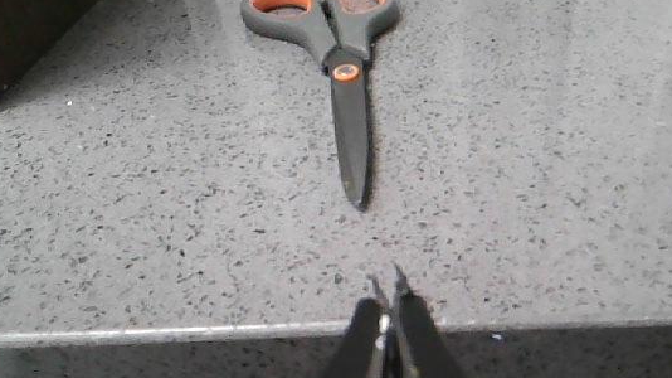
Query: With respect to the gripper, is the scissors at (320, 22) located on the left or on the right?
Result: Left.
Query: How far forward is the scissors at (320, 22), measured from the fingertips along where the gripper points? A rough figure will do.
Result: Roughly 21 cm.
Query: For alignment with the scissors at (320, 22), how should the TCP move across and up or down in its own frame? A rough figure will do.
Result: Left 3 cm, up 3 cm.
